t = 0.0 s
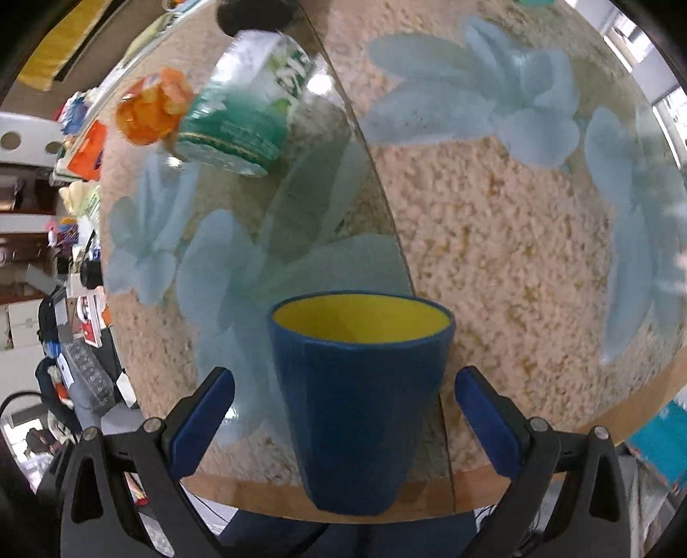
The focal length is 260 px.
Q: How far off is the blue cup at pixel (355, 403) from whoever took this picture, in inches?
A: 3 inches
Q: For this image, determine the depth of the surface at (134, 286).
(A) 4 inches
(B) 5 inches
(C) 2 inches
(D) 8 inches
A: D
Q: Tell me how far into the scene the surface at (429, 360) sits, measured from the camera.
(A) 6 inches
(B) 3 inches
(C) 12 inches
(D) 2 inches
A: B
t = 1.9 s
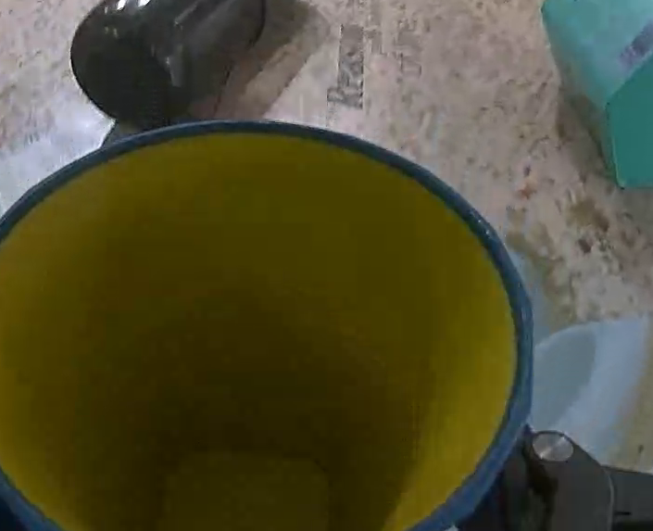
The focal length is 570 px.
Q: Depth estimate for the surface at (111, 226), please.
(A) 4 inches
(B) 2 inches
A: A
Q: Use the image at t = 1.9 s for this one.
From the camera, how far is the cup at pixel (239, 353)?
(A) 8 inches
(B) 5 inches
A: B
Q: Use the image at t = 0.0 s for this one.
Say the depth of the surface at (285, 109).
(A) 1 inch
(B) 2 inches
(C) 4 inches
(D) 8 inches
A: C
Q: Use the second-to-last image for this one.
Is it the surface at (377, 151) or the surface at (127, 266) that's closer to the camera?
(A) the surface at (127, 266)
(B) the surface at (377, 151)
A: B
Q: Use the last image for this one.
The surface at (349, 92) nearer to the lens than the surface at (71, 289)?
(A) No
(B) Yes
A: A
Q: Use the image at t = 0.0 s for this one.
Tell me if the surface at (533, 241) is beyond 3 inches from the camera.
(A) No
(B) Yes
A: B
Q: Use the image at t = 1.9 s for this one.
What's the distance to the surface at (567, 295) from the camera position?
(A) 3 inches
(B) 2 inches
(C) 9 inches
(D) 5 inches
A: C
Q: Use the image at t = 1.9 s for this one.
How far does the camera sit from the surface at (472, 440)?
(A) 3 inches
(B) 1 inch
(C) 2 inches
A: A
